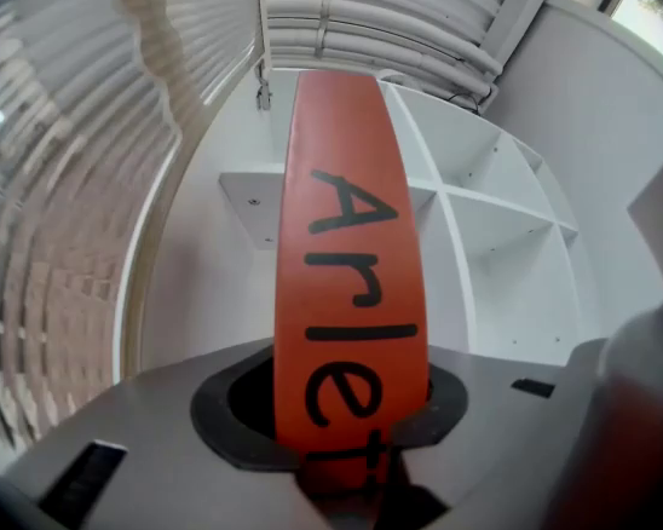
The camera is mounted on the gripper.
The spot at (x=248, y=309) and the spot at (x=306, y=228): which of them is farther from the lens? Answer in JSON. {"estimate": "spot at (x=248, y=309)"}
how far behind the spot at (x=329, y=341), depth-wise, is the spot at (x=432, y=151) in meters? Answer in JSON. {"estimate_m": 0.403}
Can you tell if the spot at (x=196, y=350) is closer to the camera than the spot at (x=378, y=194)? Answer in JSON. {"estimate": false}
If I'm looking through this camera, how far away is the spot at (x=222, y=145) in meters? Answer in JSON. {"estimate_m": 0.159}
